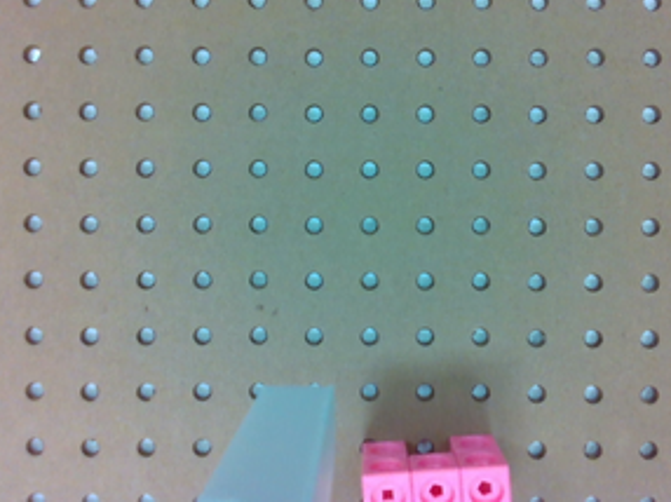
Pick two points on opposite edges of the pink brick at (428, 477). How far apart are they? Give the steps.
Real span ≈ 1.9 cm
Opposite edges: (411, 477), (461, 477)
Span in the image = 461 − 411 = 50 px
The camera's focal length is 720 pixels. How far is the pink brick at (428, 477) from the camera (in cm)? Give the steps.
Distance = focal length × real span / span in the image = 720 × 1.9 / 50 = 27.4 cm
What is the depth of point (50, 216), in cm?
32.1
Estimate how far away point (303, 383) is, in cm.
32.2
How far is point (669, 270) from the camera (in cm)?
32.1
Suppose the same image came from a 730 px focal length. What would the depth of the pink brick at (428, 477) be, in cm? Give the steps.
Distance = focal length × real span / span in the image = 730 × 1.9 / 50 = 27.7 cm
